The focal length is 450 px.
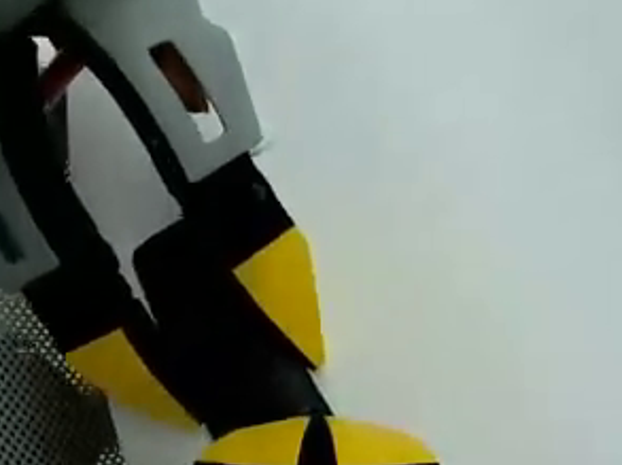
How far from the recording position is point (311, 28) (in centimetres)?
18.9

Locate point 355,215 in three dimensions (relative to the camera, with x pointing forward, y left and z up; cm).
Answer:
(15.7, -1.6, 0.6)

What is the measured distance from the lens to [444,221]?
0.489ft

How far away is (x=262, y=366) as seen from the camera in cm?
13.1

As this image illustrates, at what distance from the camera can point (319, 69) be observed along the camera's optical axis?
180mm

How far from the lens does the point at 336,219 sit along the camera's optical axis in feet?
0.518

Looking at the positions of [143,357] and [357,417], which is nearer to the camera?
[143,357]

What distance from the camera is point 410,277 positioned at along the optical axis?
0.146 metres

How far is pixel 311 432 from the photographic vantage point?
99 millimetres

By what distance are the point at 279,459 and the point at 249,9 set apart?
198 millimetres

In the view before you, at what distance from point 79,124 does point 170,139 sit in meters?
0.145

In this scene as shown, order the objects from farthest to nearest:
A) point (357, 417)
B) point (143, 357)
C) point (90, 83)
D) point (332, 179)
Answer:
point (90, 83) → point (332, 179) → point (357, 417) → point (143, 357)

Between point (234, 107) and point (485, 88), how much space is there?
0.372ft

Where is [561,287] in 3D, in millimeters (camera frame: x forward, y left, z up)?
(133, -84, -19)

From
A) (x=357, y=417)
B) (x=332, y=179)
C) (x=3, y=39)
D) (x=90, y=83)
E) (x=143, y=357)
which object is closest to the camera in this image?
(x=3, y=39)

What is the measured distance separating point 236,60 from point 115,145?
0.126m

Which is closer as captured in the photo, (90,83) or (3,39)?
(3,39)

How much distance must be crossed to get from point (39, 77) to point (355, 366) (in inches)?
5.02

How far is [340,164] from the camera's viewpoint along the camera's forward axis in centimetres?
16.4

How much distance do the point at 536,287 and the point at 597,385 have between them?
0.041m

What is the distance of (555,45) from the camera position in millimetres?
160

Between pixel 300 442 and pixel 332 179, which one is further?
pixel 332 179

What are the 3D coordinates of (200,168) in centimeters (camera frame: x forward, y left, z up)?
(9.6, 2.4, 1.4)
